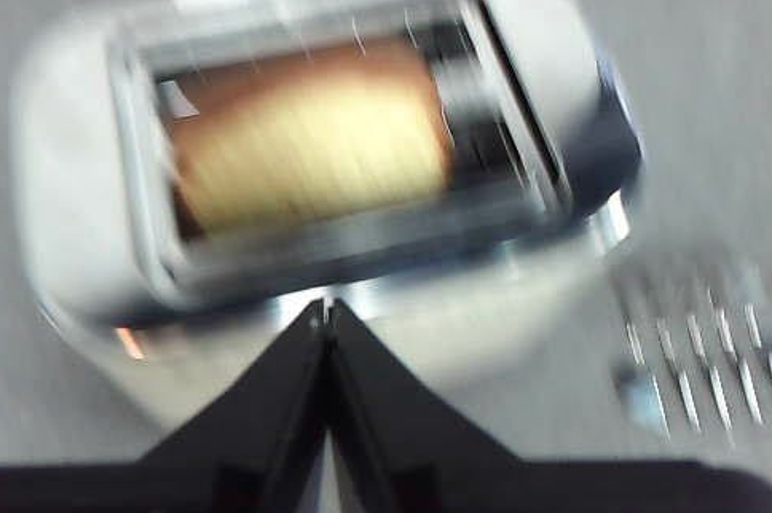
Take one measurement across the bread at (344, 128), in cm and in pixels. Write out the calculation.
True span ≈ 11.1 cm
Opposite edges: (175, 162), (441, 109)
Span in the image = √((441 − 175)² + (162 − 109)²) = 271 px
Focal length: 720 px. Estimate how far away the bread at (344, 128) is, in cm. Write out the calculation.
Depth = focal length × true span / span in the image = 720 × 11.1 / 271 = 29.5 cm
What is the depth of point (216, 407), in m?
0.091
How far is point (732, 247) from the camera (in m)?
0.465
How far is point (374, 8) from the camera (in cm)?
32.6
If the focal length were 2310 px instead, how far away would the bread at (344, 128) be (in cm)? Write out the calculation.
Depth = focal length × true span / span in the image = 2310 × 11.1 / 271 = 94.6 cm
